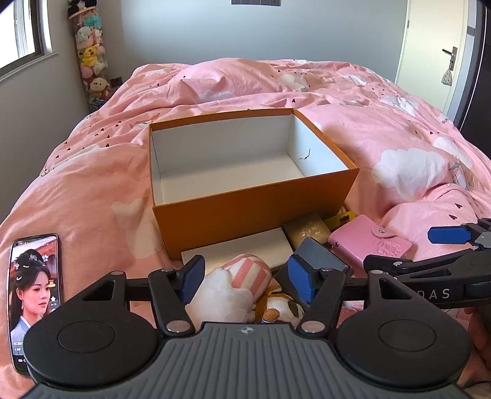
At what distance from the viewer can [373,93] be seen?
0.867m

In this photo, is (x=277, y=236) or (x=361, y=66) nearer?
(x=277, y=236)

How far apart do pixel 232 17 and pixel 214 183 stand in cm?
188.8

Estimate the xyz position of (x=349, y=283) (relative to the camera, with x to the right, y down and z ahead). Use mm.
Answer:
(45, 34, 89)

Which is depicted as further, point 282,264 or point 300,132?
point 300,132

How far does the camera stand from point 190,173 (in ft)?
1.469

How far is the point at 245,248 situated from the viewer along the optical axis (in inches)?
12.53

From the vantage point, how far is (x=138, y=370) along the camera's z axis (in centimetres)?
4.1

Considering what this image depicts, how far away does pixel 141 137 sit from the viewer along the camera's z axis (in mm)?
466

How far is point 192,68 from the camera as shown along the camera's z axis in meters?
0.757

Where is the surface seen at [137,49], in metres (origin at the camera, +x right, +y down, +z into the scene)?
(-0.975, -1.397, 1.534)

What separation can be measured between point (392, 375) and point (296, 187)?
0.265 metres

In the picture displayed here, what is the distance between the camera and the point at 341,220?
1.106 ft

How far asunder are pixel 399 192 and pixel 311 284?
0.334 metres

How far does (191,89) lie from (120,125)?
287 mm

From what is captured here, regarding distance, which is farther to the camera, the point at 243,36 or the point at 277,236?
the point at 243,36

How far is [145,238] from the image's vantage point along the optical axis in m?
0.303
